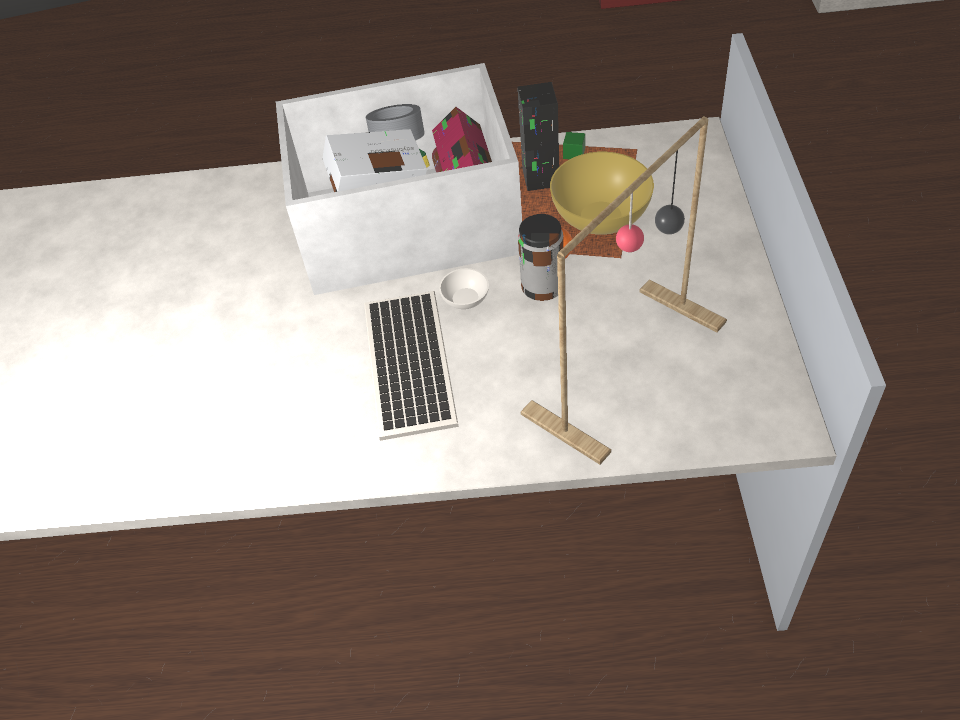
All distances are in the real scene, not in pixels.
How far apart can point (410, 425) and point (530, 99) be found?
25.92 inches

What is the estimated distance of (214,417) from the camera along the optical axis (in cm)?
162.5

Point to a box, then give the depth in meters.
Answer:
(538,134), 1.812 meters

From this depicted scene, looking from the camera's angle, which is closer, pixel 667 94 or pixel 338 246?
pixel 338 246

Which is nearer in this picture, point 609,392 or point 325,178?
point 609,392

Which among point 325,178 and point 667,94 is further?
point 667,94

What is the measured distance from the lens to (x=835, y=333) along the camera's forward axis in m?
1.454

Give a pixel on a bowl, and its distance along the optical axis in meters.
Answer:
(599, 188), 1.880 meters

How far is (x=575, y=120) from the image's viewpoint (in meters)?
3.068

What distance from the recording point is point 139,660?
204.4 cm

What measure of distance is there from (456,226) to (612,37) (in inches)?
75.06

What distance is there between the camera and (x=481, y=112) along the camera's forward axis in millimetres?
1897

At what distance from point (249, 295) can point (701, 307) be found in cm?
82.7

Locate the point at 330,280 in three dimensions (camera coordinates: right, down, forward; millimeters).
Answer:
(-274, -146, 1765)

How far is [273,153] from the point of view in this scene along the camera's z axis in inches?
121.60

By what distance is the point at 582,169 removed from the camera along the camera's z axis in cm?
186.7

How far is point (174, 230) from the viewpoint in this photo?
193.1 cm

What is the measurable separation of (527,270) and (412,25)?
2124 mm

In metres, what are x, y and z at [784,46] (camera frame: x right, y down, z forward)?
(1.021, -1.051, 3.224)
